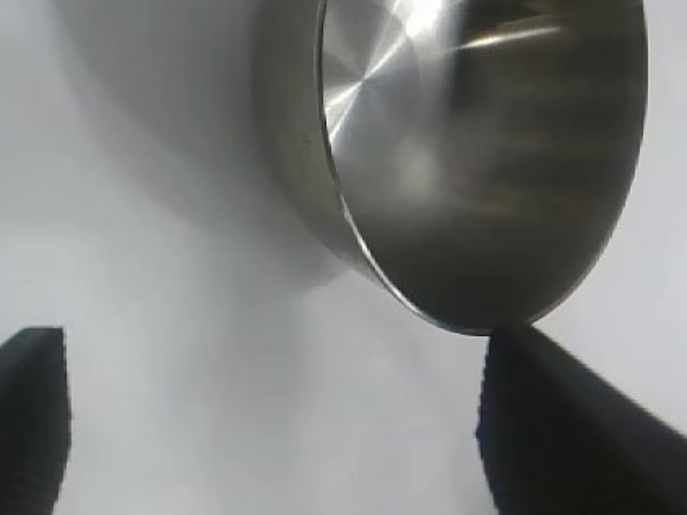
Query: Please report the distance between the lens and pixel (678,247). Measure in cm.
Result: 62.3 cm.
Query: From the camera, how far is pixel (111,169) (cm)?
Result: 31.6 cm.
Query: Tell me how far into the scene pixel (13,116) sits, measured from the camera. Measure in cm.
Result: 28.5 cm.
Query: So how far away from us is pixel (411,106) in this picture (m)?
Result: 0.366 m.
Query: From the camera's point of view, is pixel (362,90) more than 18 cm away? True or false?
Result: True.
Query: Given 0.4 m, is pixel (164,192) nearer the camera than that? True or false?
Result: True.
